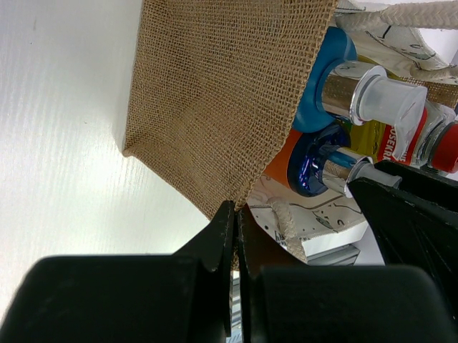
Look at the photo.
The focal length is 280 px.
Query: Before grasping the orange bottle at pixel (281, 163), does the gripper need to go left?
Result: No.
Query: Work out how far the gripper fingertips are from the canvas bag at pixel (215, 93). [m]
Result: About 0.061 meters straight-line.
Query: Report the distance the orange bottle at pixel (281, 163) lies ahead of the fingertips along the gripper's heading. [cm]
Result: 3.8 centimeters more.
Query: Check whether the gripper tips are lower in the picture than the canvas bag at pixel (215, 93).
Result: Yes.
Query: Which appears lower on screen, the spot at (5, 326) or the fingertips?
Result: The spot at (5, 326) is lower in the photo.
